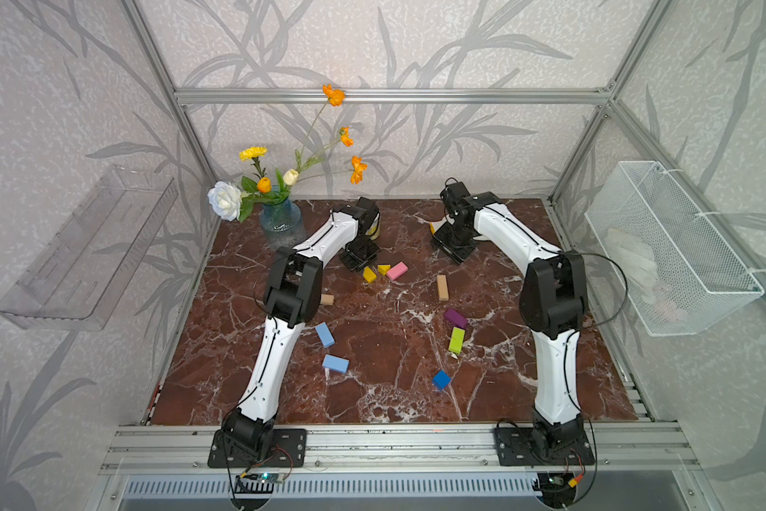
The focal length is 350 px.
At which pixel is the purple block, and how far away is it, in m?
(458, 318), 0.948 m
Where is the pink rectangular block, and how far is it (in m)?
(397, 271), 1.034 m
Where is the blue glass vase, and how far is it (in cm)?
(285, 217), 101.2 cm
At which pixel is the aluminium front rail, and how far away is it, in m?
(621, 448), 0.766 m
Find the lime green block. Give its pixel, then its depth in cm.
(456, 344), 89.4 cm
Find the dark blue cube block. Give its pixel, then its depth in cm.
(441, 380), 83.9 cm
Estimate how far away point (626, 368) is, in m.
0.905
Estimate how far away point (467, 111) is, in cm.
102.9
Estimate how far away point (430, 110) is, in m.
1.029
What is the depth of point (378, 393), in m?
0.829
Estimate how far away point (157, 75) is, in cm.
89.0
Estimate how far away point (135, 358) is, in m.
0.840
